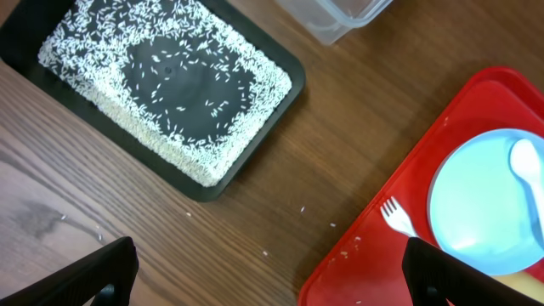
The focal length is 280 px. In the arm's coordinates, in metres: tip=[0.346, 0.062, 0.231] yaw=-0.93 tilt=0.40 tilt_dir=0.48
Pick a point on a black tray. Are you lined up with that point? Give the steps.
Black tray: pixel (36, 16)
Where the gripper would land: (258, 169)
Error right in the picture ≈ -0.232 m
Error up in the picture ≈ 0.163 m
Picture right, in the arm's axes = (cos(yaw), sin(yaw)) = (cos(-0.93), sin(-0.93)) = (0.598, -0.802)
Picture up, in the arm's axes = (-sin(yaw), cos(yaw)) = (0.802, 0.598)
Move = error right * picture right + error up * picture up = -0.232 * (0.598, -0.802) + 0.163 * (0.802, 0.598) = (-0.008, 0.284) m
Goal = tip + move = (0.346, 0.062) + (-0.008, 0.284) = (0.338, 0.346) m
Distance to move = sqrt((-0.008)^2 + 0.284^2) = 0.284 m
Lined up (within 0.02 m)? 0.284 >= 0.02, so no
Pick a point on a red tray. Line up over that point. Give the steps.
Red tray: pixel (355, 279)
Where the gripper would land: (258, 169)
Error right in the picture ≈ 0.125 m
Error up in the picture ≈ -0.143 m
Picture right, in the arm's axes = (cos(yaw), sin(yaw)) = (cos(-0.93), sin(-0.93)) = (0.598, -0.802)
Picture up, in the arm's axes = (-sin(yaw), cos(yaw)) = (0.802, 0.598)
Move = error right * picture right + error up * picture up = 0.125 * (0.598, -0.802) + (-0.143) * (0.802, 0.598) = (-0.040, -0.186) m
Goal = tip + move = (0.346, 0.062) + (-0.040, -0.186) = (0.306, -0.124) m
Distance to move = sqrt((-0.040)^2 + (-0.186)^2) = 0.190 m
Lined up already (within 0.02 m)? 0.190 >= 0.02, so no
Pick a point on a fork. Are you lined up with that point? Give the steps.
Fork: pixel (395, 216)
Where the gripper would land: (258, 169)
Error right in the picture ≈ 0.173 m
Error up in the picture ≈ -0.059 m
Picture right, in the arm's axes = (cos(yaw), sin(yaw)) = (cos(-0.93), sin(-0.93)) = (0.598, -0.802)
Picture up, in the arm's axes = (-sin(yaw), cos(yaw)) = (0.802, 0.598)
Move = error right * picture right + error up * picture up = 0.173 * (0.598, -0.802) + (-0.059) * (0.802, 0.598) = (0.056, -0.174) m
Goal = tip + move = (0.346, 0.062) + (0.056, -0.174) = (0.402, -0.112) m
Distance to move = sqrt(0.056^2 + (-0.174)^2) = 0.183 m
Lined up (within 0.02 m)? 0.183 >= 0.02, so no
